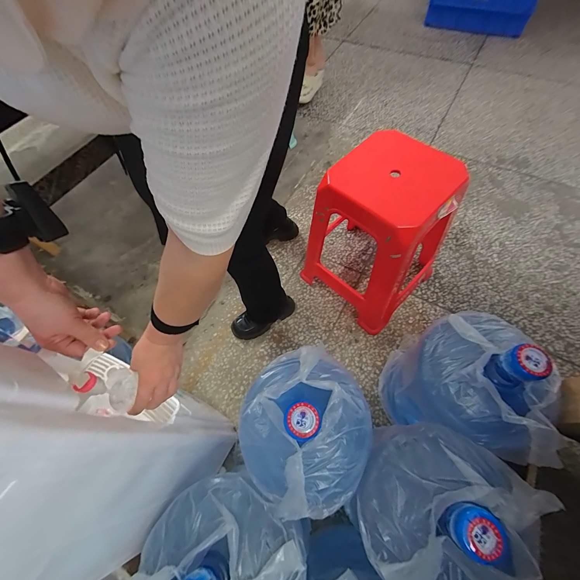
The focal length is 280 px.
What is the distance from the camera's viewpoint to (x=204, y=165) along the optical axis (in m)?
0.188

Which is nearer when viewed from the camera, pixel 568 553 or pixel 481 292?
pixel 568 553

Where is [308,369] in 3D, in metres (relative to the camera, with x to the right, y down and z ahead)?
(0.034, 0.150, 0.536)

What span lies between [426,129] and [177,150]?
1.639 m

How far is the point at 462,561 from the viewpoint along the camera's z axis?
0.397 metres

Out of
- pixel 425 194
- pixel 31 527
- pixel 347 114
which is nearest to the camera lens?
pixel 31 527

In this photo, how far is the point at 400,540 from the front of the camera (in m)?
0.436

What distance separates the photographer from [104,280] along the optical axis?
3.726ft

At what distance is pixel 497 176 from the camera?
1.275 metres

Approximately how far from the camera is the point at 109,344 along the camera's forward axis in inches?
14.87

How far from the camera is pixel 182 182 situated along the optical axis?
0.663 feet

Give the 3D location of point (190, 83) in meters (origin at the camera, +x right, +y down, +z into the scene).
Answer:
(-0.050, -0.104, 0.143)

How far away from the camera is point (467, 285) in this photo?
1.035 meters

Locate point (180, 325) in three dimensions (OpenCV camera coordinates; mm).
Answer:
(-144, 46, 372)

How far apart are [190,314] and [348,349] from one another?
2.312 ft

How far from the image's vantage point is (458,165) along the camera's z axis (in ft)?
2.188

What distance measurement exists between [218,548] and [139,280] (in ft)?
3.113

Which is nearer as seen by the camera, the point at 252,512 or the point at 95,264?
the point at 252,512

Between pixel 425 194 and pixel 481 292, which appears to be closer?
pixel 425 194

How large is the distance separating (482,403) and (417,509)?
212mm

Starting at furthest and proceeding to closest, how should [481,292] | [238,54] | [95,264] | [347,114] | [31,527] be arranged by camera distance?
[347,114], [95,264], [481,292], [31,527], [238,54]

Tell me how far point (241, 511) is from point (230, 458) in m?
0.396

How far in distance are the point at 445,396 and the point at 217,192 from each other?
1.771ft
